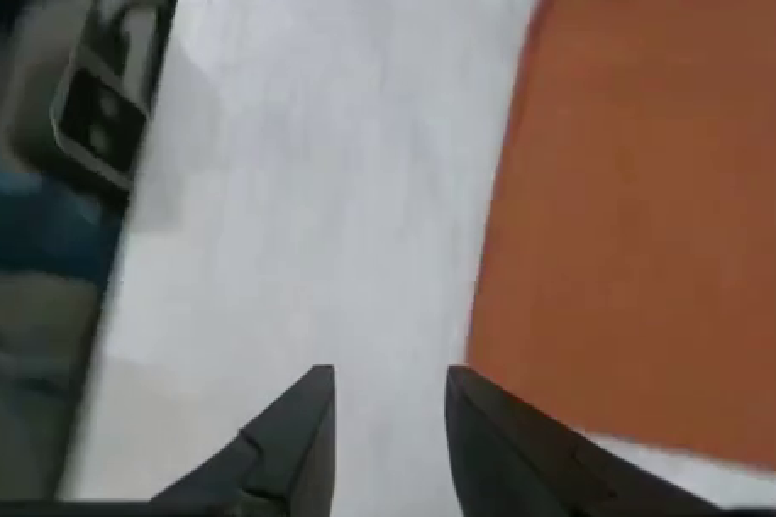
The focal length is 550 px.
the towel at (678,221) up/down from approach axis (gripper frame)	0.02 m up.
the towel at (678,221) offset from gripper (L/R)	0.09 m right.
gripper advance to level with the towel at (678,221)	0.06 m.
